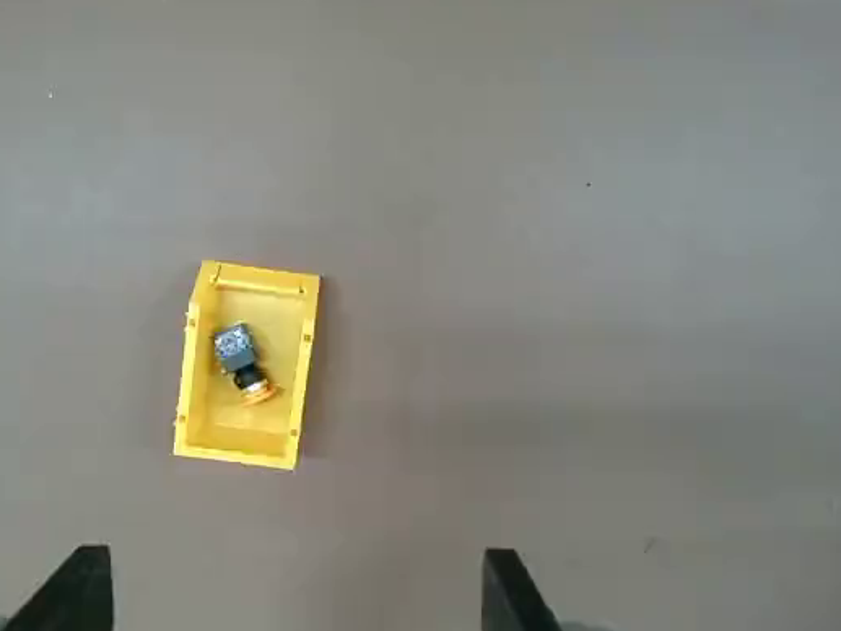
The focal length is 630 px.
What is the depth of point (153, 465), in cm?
66.2
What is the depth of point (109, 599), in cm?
15.2
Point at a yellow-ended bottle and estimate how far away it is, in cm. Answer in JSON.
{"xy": [236, 350], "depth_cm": 61.3}
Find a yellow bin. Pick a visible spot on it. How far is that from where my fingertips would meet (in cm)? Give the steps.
Where the fingertips would meet: pixel (301, 558), depth ≈ 15.6 cm
Yellow bin: pixel (243, 436), depth ≈ 63.3 cm
Ahead = object depth − fingertip depth = 63.3 − 15.6 = 47.7 cm
Right of the fingertips ≈ -8.3 cm
Down from the fingertips ≈ 3.2 cm
Total distance = √(ahead² + right² + down²) = √(47.7² + (-8.3)² + 3.2²) = 48.5 cm
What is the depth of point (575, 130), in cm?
62.6
